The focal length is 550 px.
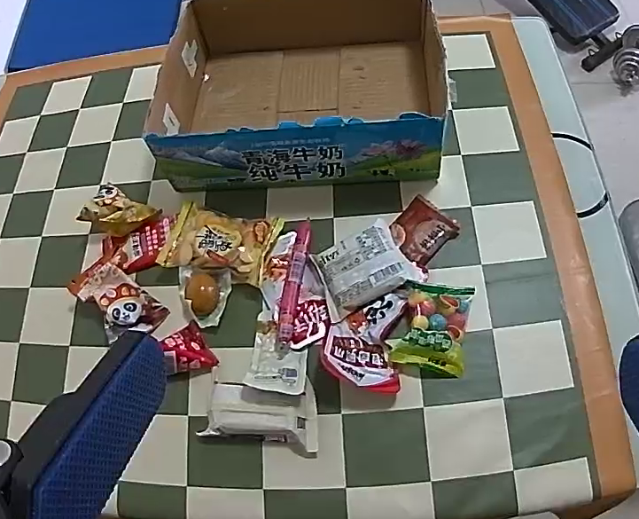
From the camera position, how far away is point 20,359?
58.6 centimetres

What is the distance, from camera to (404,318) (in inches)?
21.73

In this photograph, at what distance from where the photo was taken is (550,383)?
0.498 meters

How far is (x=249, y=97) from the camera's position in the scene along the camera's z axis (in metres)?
0.711

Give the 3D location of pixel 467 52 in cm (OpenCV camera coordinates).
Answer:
(20.5, -28.8, 70.4)

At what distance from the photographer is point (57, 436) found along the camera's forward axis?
0.089m

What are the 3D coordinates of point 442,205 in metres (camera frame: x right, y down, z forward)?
(0.139, -0.060, 0.604)

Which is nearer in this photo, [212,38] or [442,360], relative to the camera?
[442,360]

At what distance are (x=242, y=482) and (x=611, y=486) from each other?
1.159 ft

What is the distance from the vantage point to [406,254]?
0.577 metres

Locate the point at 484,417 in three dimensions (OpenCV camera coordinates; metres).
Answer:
(0.154, 0.156, 0.495)

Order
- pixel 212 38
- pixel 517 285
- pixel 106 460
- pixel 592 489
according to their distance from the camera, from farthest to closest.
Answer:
1. pixel 212 38
2. pixel 517 285
3. pixel 592 489
4. pixel 106 460

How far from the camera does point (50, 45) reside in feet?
3.720

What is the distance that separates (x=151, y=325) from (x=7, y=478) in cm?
52.3

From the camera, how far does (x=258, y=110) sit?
2.291 ft

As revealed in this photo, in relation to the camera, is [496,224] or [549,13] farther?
[549,13]

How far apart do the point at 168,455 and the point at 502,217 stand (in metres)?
0.443

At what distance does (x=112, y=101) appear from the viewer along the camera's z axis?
29.73 inches

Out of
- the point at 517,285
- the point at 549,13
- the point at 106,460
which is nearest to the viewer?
the point at 106,460

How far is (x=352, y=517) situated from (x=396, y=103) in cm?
49.2

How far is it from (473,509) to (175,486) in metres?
0.286

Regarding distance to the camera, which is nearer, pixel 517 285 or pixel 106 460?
pixel 106 460

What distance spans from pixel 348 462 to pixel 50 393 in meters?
0.343
